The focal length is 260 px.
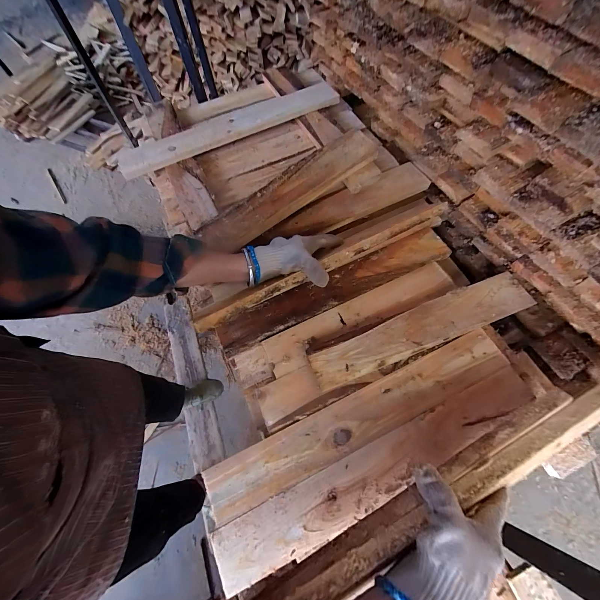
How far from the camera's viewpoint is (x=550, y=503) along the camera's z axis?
1251mm

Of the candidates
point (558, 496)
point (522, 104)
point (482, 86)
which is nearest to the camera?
point (522, 104)

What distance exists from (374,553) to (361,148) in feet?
2.05

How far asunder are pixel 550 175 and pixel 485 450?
0.39m

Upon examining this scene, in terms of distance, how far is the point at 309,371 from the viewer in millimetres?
436

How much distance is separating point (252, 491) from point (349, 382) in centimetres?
20.8

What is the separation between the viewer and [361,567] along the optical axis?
0.25 meters

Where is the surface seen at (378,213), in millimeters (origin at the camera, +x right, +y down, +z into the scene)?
(167, -184, 563)

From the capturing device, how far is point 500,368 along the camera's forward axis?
16.99 inches

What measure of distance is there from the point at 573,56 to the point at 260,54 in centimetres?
155.2

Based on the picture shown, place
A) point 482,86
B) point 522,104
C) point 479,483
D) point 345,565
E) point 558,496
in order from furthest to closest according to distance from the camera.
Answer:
point 558,496, point 482,86, point 522,104, point 479,483, point 345,565

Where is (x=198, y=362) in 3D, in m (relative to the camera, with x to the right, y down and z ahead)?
(-0.450, 0.276, 1.177)

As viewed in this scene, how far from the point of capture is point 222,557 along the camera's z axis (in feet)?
1.13

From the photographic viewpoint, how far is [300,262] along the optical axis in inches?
16.17

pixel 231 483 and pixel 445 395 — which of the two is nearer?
pixel 231 483

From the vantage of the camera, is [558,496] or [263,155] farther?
[558,496]

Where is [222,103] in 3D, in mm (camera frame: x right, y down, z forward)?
(-202, -515, 693)

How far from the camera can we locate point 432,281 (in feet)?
1.63

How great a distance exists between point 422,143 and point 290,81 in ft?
1.43

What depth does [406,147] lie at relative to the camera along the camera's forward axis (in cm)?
58.0

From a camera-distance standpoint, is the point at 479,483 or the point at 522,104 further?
the point at 522,104

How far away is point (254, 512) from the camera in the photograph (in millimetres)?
364

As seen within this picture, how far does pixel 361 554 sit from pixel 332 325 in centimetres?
29.4
